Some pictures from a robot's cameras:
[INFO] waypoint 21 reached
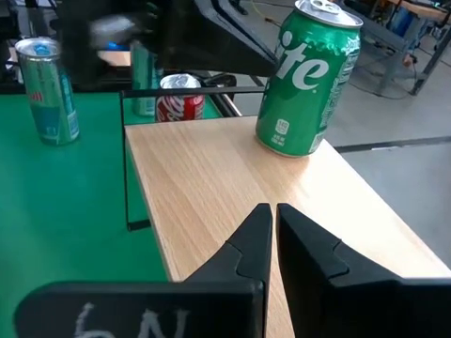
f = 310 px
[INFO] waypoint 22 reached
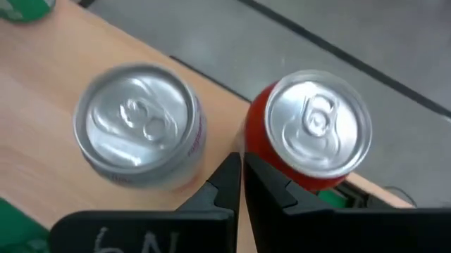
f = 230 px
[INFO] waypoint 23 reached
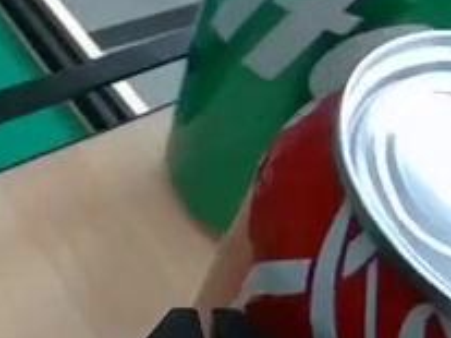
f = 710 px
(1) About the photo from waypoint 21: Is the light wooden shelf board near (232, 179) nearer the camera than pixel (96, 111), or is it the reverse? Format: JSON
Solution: {"estimate": "light wooden shelf board near (232, 179)"}
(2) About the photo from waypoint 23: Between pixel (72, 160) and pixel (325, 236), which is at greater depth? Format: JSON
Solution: {"estimate": "pixel (72, 160)"}
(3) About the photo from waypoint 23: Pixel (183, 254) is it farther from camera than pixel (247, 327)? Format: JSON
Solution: {"estimate": true}
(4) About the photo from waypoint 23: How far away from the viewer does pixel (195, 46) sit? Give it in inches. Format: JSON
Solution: {"estimate_in": 7.7}
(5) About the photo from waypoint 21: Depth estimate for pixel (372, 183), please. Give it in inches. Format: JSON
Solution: {"estimate_in": 75.0}
